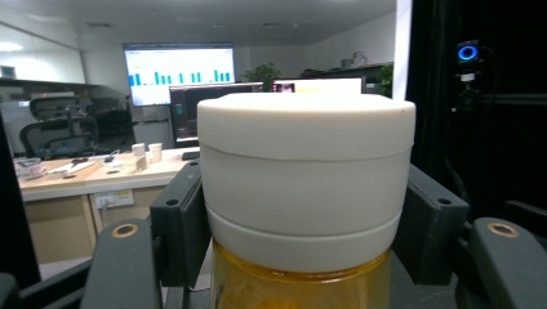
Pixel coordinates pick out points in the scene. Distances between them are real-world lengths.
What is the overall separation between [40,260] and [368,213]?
181.3 centimetres

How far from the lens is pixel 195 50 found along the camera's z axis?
3.45 metres

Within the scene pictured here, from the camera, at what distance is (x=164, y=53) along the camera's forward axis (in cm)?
340.7

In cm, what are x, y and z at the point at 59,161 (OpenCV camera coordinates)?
(-128.3, 3.7, 167.2)

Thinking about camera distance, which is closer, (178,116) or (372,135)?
(372,135)

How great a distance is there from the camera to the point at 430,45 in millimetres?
1028

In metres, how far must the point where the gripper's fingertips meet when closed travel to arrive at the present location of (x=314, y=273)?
0.05

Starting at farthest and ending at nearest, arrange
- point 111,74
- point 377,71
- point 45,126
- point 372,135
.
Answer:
point 111,74 → point 377,71 → point 45,126 → point 372,135

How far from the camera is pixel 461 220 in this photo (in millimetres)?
70

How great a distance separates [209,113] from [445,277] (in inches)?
2.95

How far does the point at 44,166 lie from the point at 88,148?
0.49 m

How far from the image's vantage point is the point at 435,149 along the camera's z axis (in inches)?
44.05

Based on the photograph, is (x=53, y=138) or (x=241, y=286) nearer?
(x=241, y=286)

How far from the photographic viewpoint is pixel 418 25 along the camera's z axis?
1016 millimetres

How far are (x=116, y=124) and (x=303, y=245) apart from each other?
188.24 inches

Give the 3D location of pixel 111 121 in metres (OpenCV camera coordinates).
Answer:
(-2.422, -0.507, 4.177)

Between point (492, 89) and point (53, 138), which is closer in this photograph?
point (492, 89)

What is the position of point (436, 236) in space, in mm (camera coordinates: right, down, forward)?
(42, 21, 71)

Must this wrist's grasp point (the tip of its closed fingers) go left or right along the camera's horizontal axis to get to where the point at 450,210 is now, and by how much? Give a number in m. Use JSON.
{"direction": "right", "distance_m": 0.035}

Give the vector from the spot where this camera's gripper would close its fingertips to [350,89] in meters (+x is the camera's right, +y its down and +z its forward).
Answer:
(0.530, -0.471, 1.850)

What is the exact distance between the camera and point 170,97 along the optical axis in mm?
1816

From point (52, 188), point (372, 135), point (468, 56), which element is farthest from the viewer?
point (52, 188)

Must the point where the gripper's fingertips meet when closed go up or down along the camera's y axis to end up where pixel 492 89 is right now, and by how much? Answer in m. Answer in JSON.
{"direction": "up", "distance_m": 0.237}

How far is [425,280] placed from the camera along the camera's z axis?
7.5cm

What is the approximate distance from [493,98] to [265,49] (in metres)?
3.86

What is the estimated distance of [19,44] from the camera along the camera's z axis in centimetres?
336.4

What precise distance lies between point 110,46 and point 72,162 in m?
3.50
